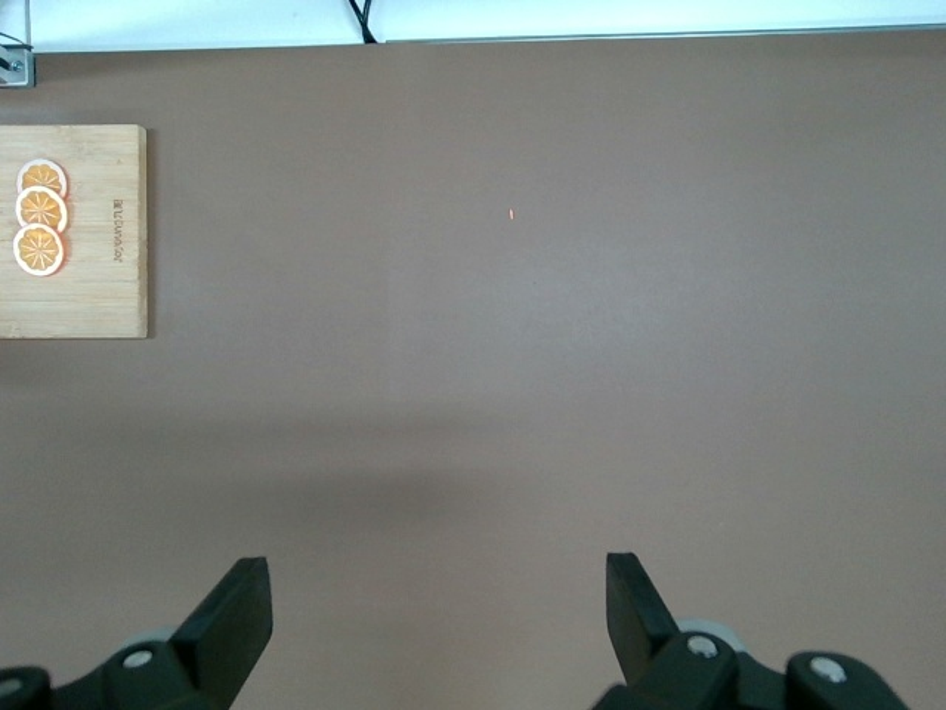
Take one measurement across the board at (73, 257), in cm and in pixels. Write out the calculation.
Physical size ≈ 23.6 cm
Edges: (73, 126), (73, 337)
Size in pixels = 337 − 126 = 211 px
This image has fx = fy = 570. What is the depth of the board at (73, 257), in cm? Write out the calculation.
Distance = focal length × physical size / size in pixels = 570 × 23.6 / 211 = 63.8 cm
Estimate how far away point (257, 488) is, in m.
0.64
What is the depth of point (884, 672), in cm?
62.0
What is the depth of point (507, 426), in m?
0.63
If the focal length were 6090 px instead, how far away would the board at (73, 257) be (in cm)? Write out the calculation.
Distance = focal length × physical size / size in pixels = 6090 × 23.6 / 211 = 681.2 cm
